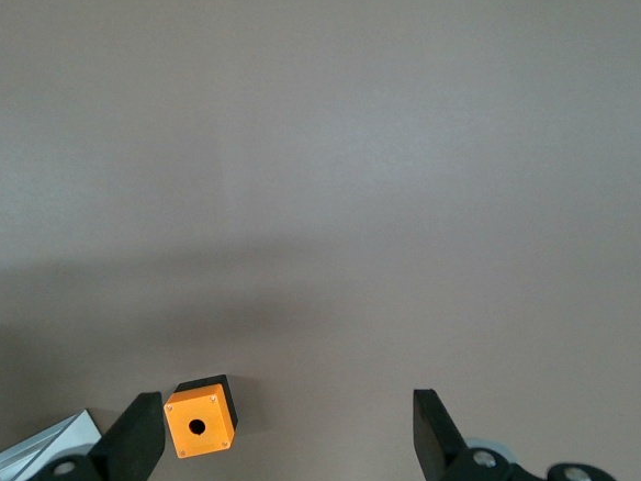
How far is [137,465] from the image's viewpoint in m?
0.128

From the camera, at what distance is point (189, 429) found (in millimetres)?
552

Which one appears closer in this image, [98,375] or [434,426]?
[434,426]

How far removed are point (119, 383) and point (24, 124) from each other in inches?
15.06

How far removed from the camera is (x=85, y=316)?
0.596 metres

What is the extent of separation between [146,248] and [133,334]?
126mm

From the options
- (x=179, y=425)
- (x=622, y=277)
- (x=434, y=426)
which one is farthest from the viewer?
(x=622, y=277)

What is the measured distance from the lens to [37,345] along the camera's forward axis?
60.0cm

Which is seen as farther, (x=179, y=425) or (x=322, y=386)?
(x=322, y=386)

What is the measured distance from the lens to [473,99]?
1.856ft

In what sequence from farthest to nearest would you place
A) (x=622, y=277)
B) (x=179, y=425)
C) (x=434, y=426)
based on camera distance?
(x=622, y=277)
(x=179, y=425)
(x=434, y=426)

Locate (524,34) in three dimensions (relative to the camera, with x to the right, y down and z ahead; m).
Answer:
(0.267, -0.270, 0.556)

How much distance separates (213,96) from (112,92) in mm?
136

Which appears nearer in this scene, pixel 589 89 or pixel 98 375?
pixel 589 89

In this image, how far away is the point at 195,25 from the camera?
55.3 cm

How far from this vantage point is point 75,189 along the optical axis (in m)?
0.577

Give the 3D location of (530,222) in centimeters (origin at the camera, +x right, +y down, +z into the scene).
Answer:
(28.9, -2.5, 58.5)

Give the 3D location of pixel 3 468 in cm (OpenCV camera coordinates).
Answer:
(-40.3, 29.0, 53.1)

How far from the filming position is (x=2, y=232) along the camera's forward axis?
0.582 m

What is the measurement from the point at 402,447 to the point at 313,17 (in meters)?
0.615

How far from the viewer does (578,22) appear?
555 mm

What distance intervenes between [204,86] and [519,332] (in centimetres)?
55.3

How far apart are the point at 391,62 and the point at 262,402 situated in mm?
505
